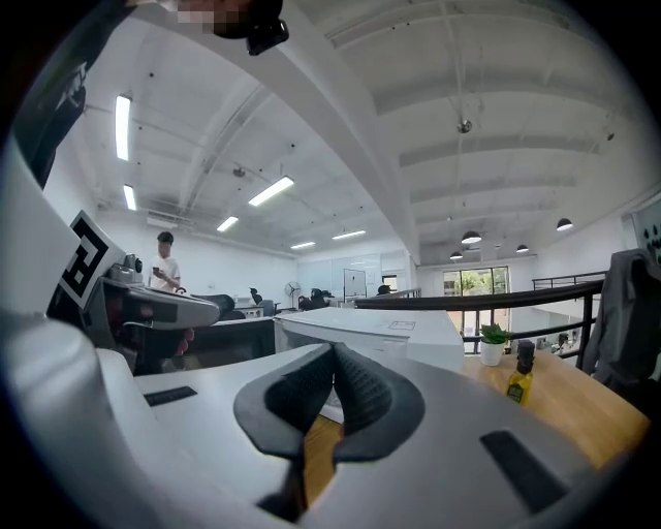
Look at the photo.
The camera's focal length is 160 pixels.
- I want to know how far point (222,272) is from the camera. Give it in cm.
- 541.8 cm.
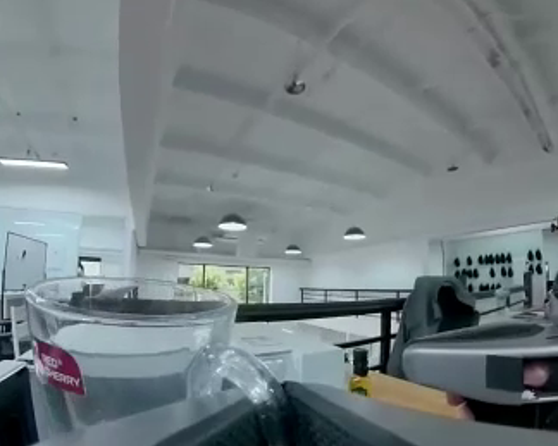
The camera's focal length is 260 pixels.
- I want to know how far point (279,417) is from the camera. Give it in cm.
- 8.2 cm.
